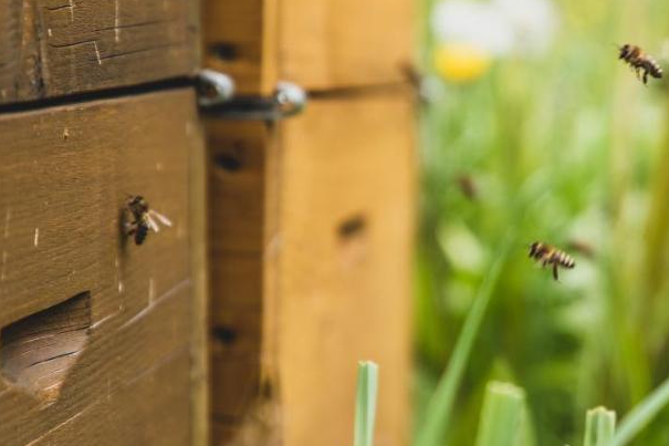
1. How far is the metal hook latch from me, looking through this camera, in cm?
approximately 40.7 centimeters
